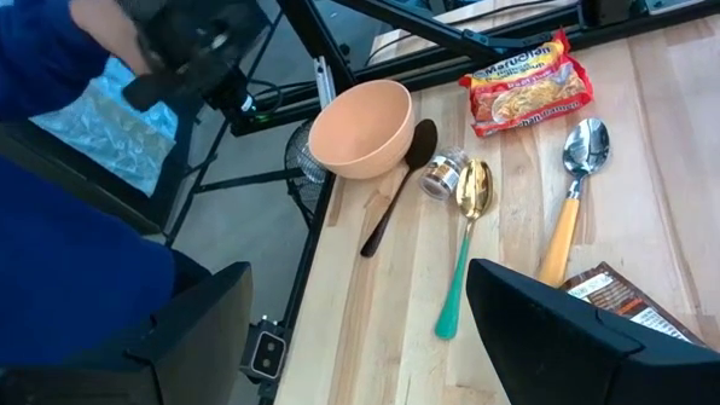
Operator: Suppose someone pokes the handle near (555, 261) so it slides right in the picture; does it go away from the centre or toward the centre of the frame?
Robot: Away from the centre.
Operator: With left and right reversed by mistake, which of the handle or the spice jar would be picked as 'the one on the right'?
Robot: The spice jar.
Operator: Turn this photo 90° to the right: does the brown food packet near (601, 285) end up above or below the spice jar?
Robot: Below.
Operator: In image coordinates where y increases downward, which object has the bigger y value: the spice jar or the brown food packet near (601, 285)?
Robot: The brown food packet.
